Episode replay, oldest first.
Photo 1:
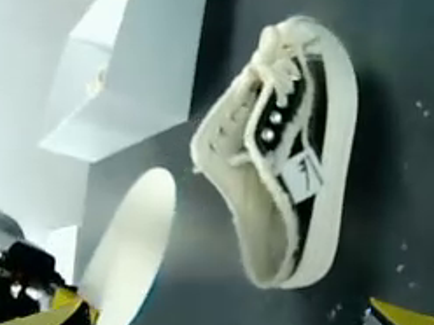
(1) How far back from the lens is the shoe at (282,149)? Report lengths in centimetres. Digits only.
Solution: 28.4
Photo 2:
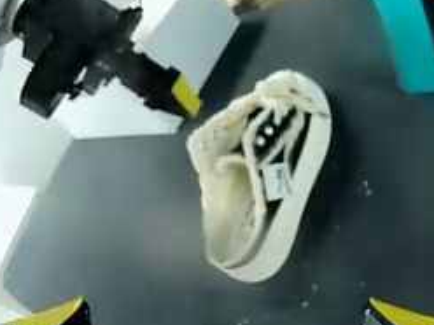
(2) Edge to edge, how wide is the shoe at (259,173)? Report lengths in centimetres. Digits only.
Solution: 14.0
